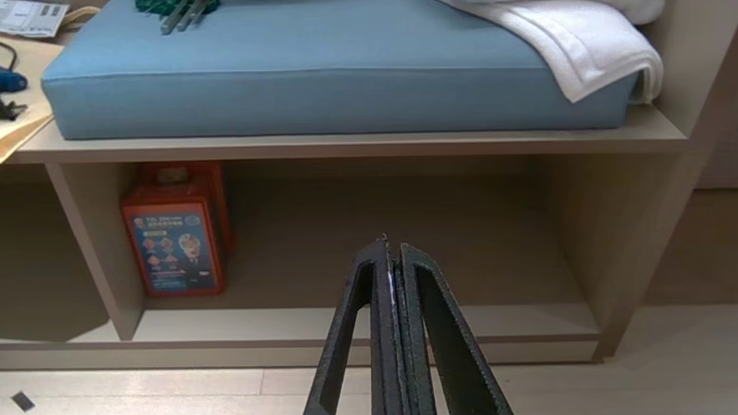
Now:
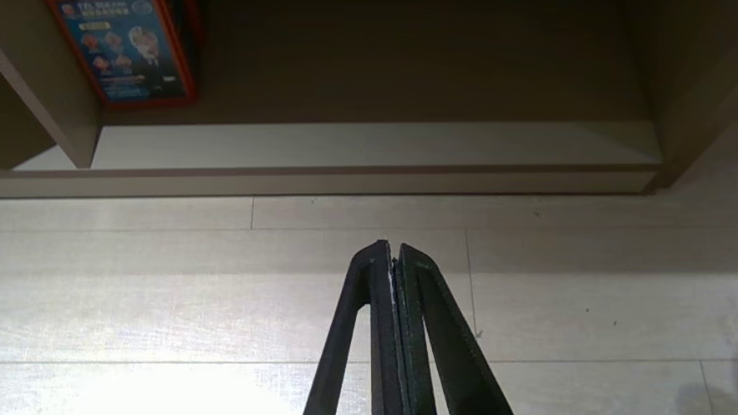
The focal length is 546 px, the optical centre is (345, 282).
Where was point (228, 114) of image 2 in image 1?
[247, 302]
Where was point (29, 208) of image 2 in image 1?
[71, 377]
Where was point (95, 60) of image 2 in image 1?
[150, 258]
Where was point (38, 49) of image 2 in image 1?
[112, 247]
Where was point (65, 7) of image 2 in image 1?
[137, 219]
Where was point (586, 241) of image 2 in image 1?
[550, 401]
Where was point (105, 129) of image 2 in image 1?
[147, 312]
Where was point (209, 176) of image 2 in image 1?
[228, 348]
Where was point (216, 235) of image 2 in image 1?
[230, 399]
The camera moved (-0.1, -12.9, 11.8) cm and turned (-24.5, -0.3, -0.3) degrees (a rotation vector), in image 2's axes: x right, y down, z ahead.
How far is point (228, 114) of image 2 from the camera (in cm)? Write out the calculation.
Match in image 1: (247, 302)
Lens distortion: small
With the camera's turn undone = (247, 302) rotated by (24.5, 0.3, 0.3) degrees = (243, 56)
Shift in y = 56 - 114 = -58 px
Pixels from centre = 56 - 282 = -226 px
Depth = (focal length × move down - pixels from centre × move ahead) / shift = (546 × (-12.9) - (-226) × 11.8) / (-58) = (-7043.4 - (-2666.8)) / (-58) = -4376.6 / (-58) = 75.5 cm
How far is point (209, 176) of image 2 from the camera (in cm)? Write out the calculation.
Match in image 1: (228, 348)
Lens distortion: small
With the camera's turn undone = (228, 348) rotated by (24.5, 0.3, 0.3) degrees = (226, 108)
Shift in y = 108 - 176 = -68 px
Pixels from centre = 108 - 282 = -174 px
Depth = (focal length × move down - pixels from centre × move ahead) / shift = (546 × (-12.9) - (-174) × 11.8) / (-68) = (-7043.4 - (-2053.2)) / (-68) = -4990.2 / (-68) = 73.4 cm
